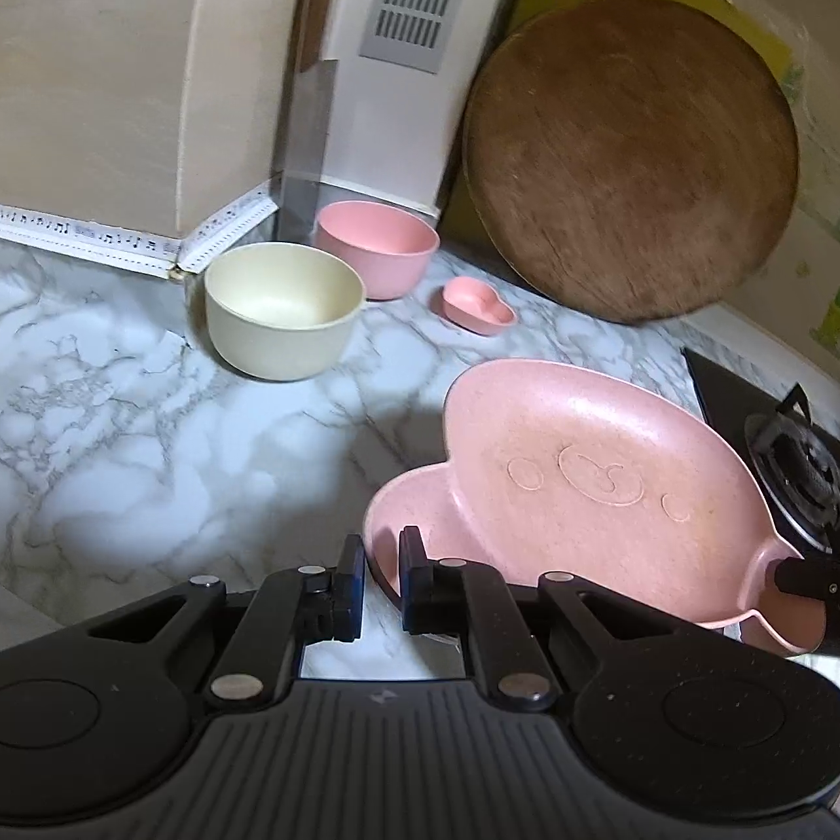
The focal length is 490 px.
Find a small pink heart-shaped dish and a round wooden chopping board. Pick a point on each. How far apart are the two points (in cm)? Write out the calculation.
Small pink heart-shaped dish: pixel (477, 308), depth ≈ 45.5 cm
Round wooden chopping board: pixel (630, 153), depth ≈ 37.5 cm
Offset in the image plane ≈ 21.0 cm
Depth offset = 45.5 − 37.5 = 8.0 cm
Straight-line distance = √(offset in the image plane² + depth offset²) = √(21.0² + 8.0²) = 22.5 cm
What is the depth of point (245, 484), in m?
0.271
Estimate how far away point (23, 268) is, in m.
0.324
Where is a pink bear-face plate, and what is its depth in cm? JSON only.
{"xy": [590, 487], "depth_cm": 22.2}
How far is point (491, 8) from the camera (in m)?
0.319
